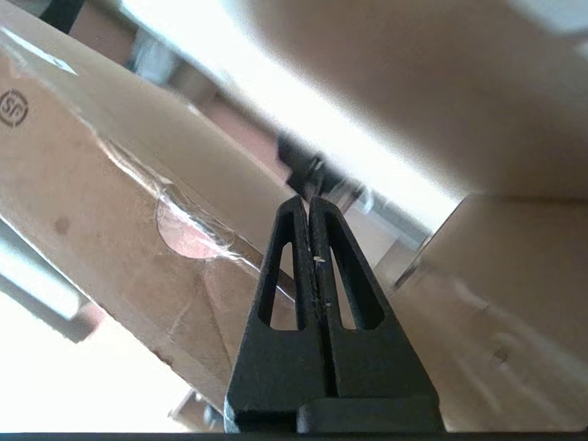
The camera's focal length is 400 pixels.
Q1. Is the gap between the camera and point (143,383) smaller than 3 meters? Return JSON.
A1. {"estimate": true}

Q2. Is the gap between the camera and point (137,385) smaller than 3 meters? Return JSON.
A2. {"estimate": true}

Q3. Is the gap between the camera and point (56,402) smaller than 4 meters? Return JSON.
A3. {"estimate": true}

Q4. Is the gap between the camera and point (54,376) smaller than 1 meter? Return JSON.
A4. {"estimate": false}

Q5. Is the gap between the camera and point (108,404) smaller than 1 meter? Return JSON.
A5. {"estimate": false}

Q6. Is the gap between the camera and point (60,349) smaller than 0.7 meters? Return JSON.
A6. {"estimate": false}

